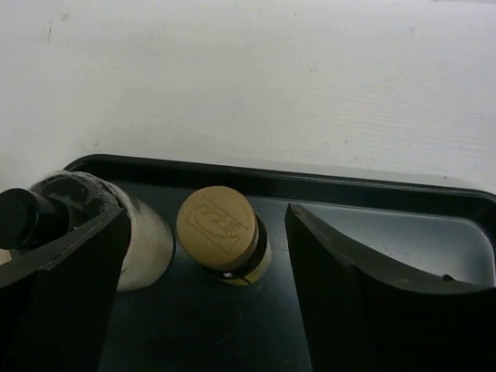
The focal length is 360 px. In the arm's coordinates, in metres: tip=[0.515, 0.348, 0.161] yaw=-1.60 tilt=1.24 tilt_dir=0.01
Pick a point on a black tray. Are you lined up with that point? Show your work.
Black tray: pixel (192, 328)
Spot straight below the gripper: (205, 214)
Error right in the picture: about -0.032 m
Error up in the picture: about -0.051 m
Picture right, in the arm's axes = (cos(yaw), sin(yaw)) = (cos(-1.60), sin(-1.60)) = (-0.029, -1.000)
Picture up, in the arm's axes = (-sin(yaw), cos(yaw)) = (1.000, -0.029)
Move = error right * picture right + error up * picture up = -0.032 * (-0.029, -1.000) + (-0.051) * (1.000, -0.029) = (-0.050, 0.033) m
Goal = tip + move = (0.515, 0.348) + (-0.050, 0.033) = (0.465, 0.381) m
Distance to move = sqrt((-0.050)^2 + 0.033^2) = 0.060 m
Lined up (within 0.02 m)? 0.060 >= 0.02, so no
